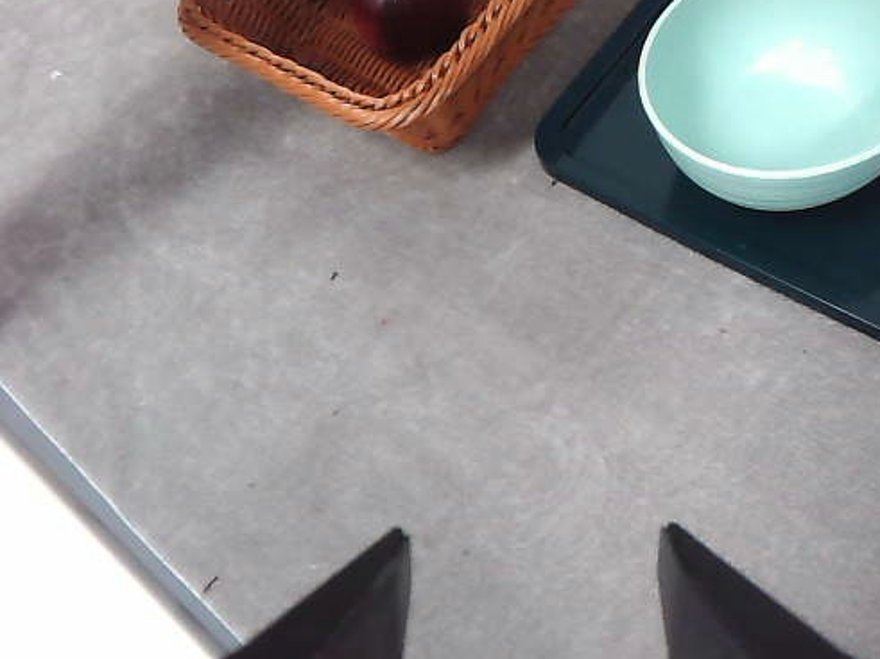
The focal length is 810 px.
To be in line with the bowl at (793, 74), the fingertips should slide 5 inches right.
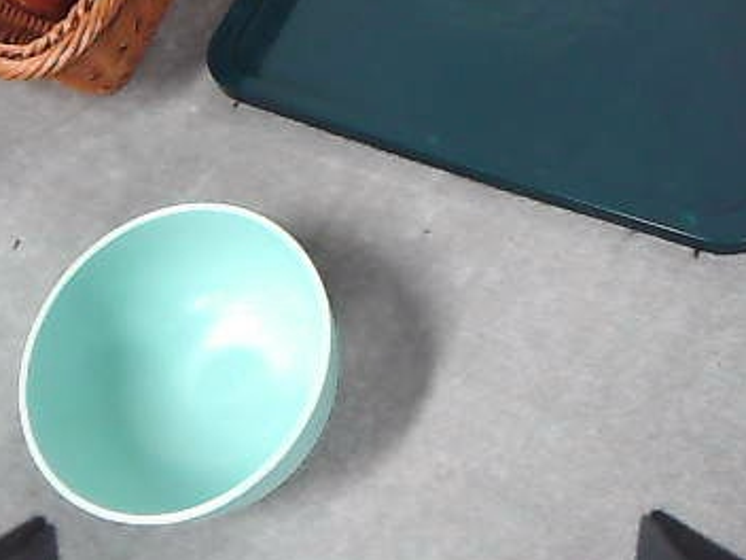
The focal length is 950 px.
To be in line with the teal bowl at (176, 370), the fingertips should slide 3 inches left.
